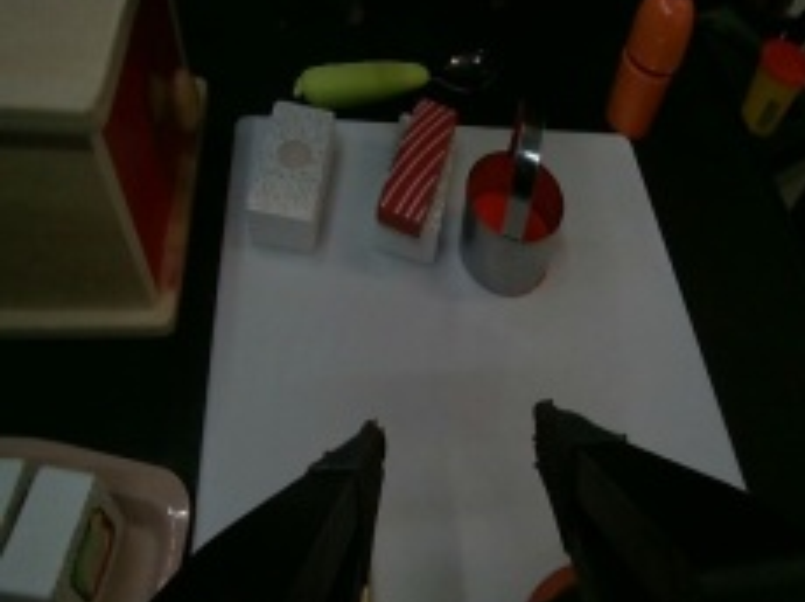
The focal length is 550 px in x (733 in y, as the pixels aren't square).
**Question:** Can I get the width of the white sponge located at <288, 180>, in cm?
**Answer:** approximately 4.4 centimetres

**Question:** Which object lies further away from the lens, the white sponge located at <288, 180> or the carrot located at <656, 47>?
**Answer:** the carrot

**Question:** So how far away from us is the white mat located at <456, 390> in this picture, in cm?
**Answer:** approximately 29.6 centimetres

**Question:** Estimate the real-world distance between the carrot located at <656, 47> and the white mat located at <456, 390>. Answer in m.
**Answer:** approximately 0.232 metres

